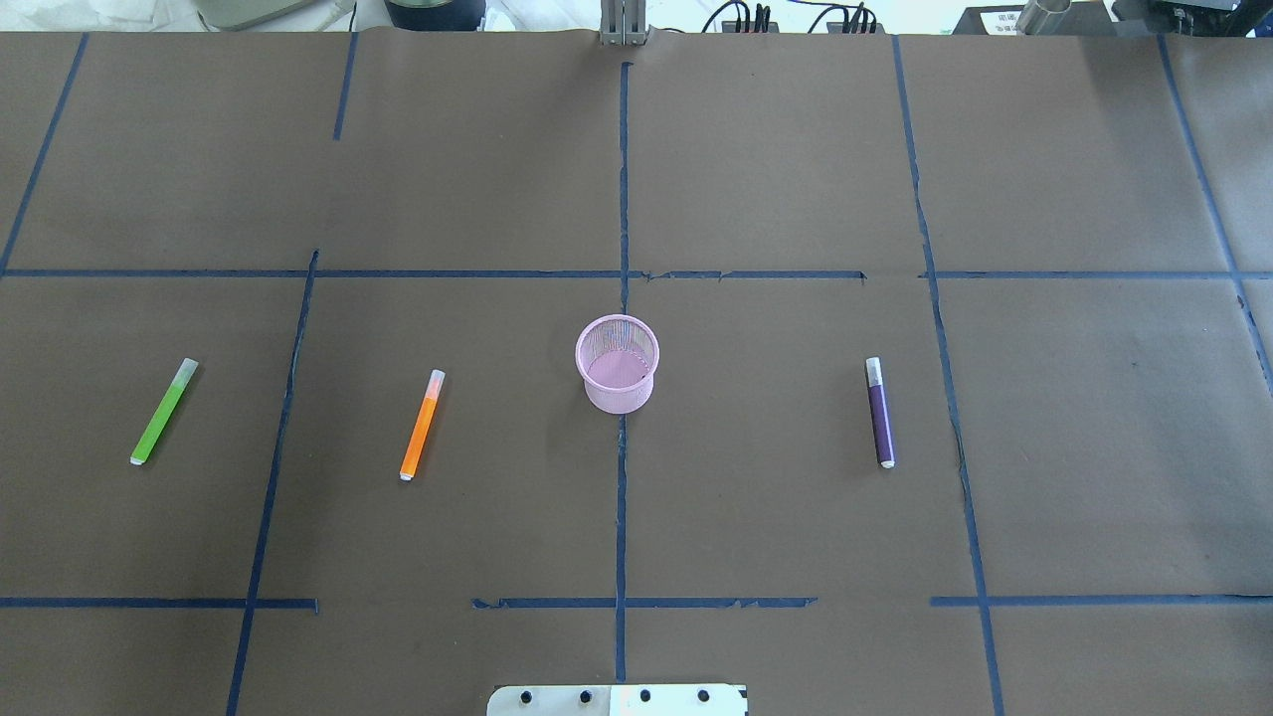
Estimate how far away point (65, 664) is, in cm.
72.7
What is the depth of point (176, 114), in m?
0.977
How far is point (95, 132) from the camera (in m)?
0.975
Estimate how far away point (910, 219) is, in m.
0.930
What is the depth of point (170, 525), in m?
0.782
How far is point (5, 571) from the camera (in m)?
0.762
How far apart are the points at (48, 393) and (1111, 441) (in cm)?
126.5
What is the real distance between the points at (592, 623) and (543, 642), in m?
0.055
